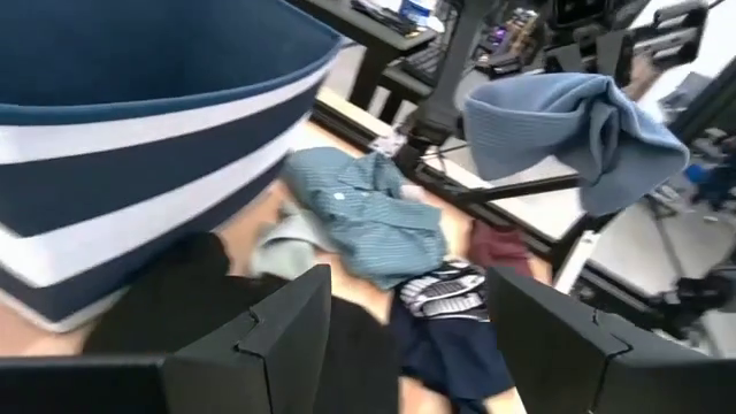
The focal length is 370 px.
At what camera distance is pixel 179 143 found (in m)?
0.275

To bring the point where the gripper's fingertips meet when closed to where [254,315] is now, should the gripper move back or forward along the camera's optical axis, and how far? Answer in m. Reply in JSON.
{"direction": "back", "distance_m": 0.036}

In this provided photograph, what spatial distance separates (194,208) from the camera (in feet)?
1.223

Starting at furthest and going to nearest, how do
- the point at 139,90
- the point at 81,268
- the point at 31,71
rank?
the point at 139,90
the point at 31,71
the point at 81,268

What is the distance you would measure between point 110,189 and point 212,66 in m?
0.365

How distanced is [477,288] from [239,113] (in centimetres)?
40.6

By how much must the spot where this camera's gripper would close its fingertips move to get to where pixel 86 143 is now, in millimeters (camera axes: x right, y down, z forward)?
(-174, -58, 103)

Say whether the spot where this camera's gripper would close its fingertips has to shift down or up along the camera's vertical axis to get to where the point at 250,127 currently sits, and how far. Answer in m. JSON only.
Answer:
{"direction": "up", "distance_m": 0.097}

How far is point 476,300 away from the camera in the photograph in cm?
52.9

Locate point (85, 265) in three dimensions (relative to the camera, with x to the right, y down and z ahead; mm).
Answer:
(-228, 43, 295)

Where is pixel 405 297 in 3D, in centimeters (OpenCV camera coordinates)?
(4.8, 12.0, 51.7)

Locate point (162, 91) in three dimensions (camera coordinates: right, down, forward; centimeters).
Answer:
(-32.5, -18.7, 57.8)

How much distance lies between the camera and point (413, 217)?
1.945 ft

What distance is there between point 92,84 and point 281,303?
1.843 ft

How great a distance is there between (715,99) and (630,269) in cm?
286.4

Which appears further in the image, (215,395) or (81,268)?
(81,268)

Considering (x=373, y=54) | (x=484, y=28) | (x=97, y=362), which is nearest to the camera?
(x=97, y=362)

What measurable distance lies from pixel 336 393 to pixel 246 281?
0.179m

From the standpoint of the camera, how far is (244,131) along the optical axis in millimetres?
343

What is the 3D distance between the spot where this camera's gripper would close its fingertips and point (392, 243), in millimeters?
446

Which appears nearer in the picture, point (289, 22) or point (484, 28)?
point (289, 22)

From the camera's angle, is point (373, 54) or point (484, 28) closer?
point (484, 28)

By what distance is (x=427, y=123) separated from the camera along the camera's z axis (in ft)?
2.392

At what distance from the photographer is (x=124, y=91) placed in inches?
20.69

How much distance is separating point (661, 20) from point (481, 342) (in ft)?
1.299

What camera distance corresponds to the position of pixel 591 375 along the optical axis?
6.2 cm

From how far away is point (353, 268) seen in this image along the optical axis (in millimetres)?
519
